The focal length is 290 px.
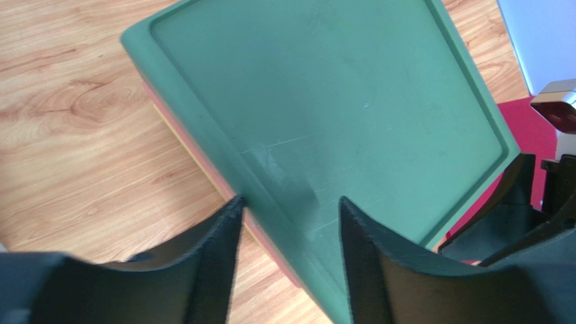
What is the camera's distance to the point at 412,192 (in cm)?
18.6

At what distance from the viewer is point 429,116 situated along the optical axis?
0.627 feet

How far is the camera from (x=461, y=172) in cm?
19.9

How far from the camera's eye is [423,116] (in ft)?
0.622

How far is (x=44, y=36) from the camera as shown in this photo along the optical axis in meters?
0.308

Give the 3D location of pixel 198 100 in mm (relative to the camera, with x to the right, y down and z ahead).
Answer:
(-43, -29, 142)

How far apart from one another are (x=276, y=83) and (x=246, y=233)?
0.253m

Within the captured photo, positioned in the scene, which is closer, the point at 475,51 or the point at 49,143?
the point at 49,143

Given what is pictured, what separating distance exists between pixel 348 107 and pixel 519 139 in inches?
20.65

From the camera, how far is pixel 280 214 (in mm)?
153

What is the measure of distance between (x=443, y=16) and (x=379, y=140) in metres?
0.095

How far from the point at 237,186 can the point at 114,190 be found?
24.4cm

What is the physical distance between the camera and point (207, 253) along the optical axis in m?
0.087

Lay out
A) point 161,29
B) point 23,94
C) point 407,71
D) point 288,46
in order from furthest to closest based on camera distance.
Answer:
point 23,94
point 407,71
point 288,46
point 161,29

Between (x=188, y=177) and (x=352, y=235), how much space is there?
275mm

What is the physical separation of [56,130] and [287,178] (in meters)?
0.290

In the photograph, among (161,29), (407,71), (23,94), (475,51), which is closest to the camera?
(161,29)

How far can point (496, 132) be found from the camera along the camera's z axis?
0.207 meters

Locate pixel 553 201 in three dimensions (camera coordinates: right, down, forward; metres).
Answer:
(0.216, 0.032, 0.232)

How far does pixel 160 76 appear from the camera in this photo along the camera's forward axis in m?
0.136

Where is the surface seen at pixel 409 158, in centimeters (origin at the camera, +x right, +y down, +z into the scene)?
(7.7, -0.2, 18.6)

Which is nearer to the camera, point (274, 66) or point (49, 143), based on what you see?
point (274, 66)

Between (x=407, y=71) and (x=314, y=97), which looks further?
(x=407, y=71)
